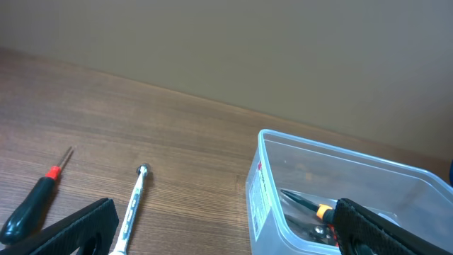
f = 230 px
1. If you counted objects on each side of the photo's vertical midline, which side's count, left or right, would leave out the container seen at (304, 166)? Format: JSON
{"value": "left"}
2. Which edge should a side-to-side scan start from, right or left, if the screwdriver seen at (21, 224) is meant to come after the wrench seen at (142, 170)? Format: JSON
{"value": "right"}
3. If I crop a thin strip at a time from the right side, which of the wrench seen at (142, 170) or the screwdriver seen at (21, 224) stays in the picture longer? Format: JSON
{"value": "the screwdriver"}
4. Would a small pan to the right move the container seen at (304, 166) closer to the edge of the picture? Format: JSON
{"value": "no"}
